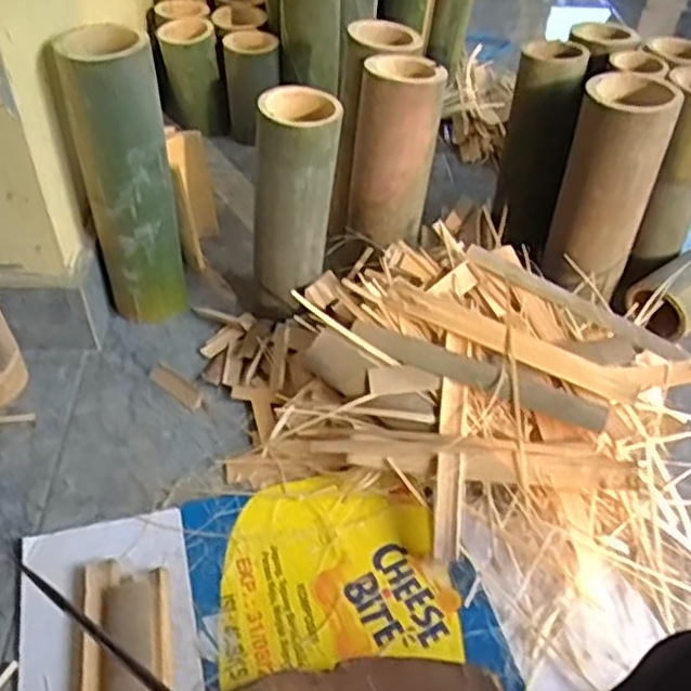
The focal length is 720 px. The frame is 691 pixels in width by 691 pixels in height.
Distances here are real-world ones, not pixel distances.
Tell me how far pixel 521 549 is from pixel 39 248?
1.901 feet

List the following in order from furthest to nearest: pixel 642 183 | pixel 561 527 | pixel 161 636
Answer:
pixel 642 183, pixel 561 527, pixel 161 636

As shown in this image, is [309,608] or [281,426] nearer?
[309,608]

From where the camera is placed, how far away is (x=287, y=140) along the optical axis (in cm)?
71.1

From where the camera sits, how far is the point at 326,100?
734mm

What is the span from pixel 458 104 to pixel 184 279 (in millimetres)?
629

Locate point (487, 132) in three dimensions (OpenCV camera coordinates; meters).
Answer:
(0.239, -0.357, 1.199)

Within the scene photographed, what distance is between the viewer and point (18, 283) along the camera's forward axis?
782mm

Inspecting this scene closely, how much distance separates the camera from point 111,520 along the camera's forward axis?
688 mm

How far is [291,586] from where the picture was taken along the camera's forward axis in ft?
2.137

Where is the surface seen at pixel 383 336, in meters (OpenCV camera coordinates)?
(0.042, -0.010, 0.781)

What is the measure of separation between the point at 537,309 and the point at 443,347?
0.121 meters

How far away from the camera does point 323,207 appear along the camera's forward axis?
77.7 centimetres

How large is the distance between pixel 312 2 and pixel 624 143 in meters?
0.523

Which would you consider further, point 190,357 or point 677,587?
point 190,357

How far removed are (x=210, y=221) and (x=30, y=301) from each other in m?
0.291

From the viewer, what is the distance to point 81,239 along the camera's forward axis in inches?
32.40

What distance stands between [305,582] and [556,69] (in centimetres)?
64.3

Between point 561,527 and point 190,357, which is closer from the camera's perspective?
point 561,527

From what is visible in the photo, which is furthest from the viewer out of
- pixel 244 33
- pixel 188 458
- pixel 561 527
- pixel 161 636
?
pixel 244 33

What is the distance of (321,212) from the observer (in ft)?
2.567

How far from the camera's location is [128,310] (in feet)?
2.894

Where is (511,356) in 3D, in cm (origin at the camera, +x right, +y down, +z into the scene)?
(17.2, 1.2, 73.9)
